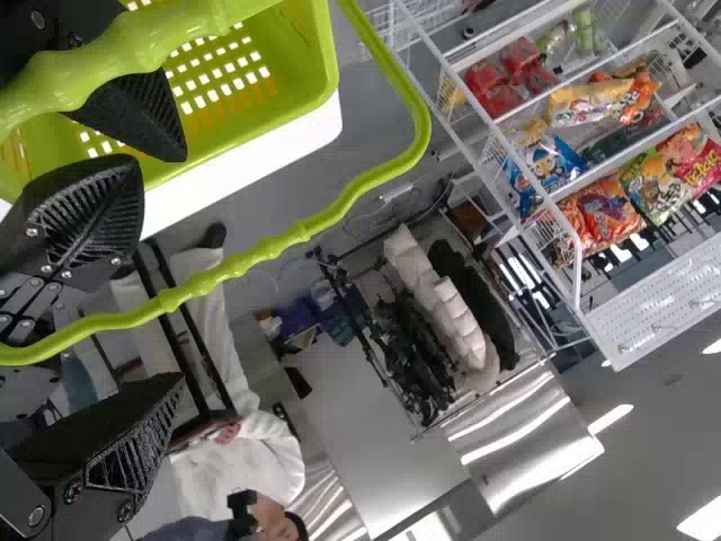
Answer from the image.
Give me the range from the camera to point x=468, y=303. Round it. -> About 3.3 m
At what distance from the camera does point x=544, y=380 appear? Round it. -> About 3.5 m
Find the difference in distance from the camera, point x=186, y=262 versus point x=640, y=153. Round it. -> About 0.8 m
